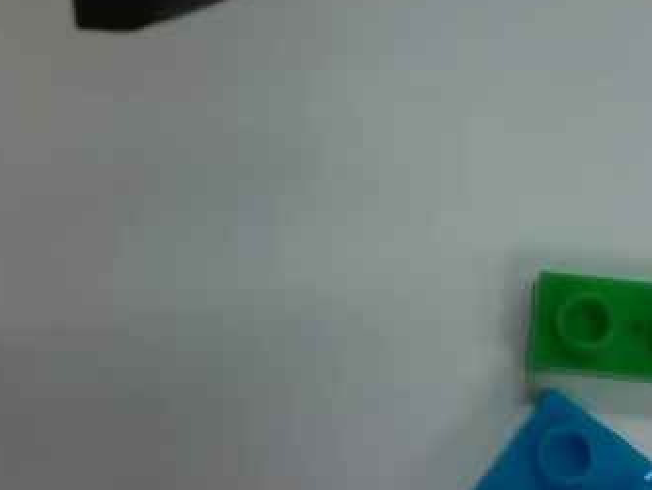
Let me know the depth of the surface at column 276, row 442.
I'd estimate 199 millimeters.

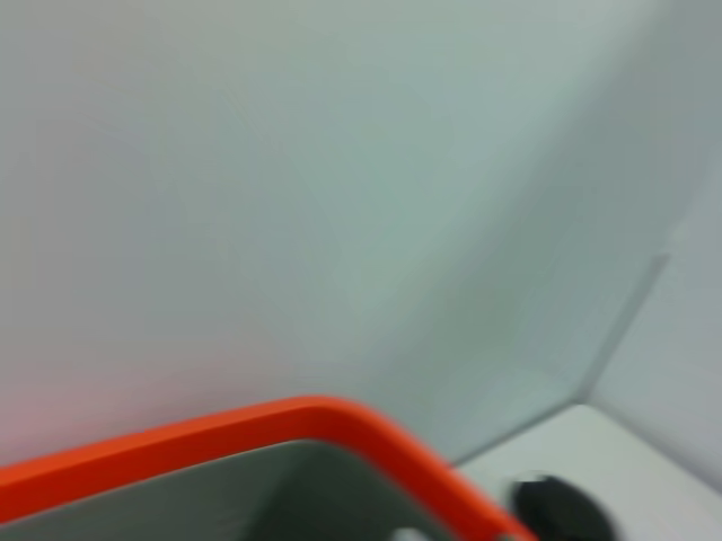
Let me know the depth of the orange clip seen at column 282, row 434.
I'd estimate 358 millimeters.

